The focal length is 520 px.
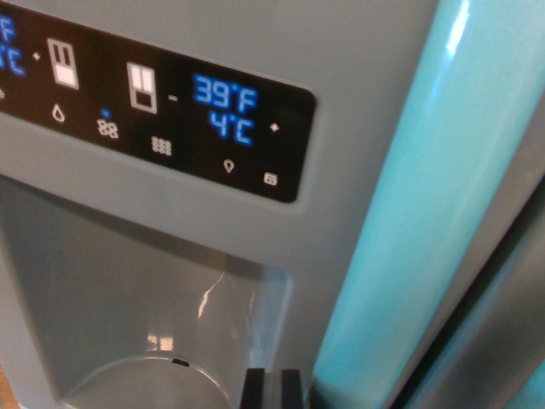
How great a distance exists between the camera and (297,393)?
0.419ft

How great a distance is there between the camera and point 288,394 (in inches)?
4.98
